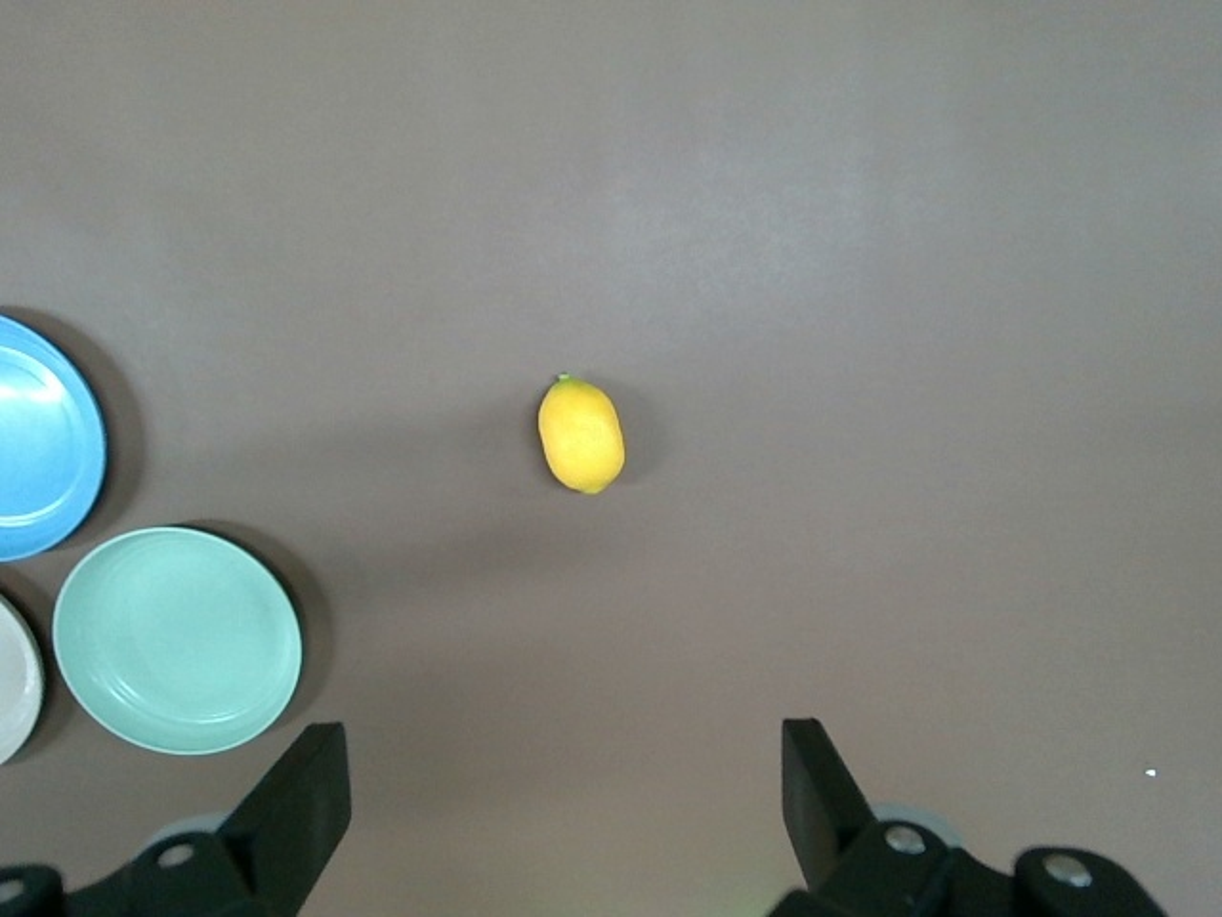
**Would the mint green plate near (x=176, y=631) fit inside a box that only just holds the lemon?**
no

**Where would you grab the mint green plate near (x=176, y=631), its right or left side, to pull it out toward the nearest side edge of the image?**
left

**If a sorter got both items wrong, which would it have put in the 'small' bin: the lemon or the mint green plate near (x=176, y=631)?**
the mint green plate

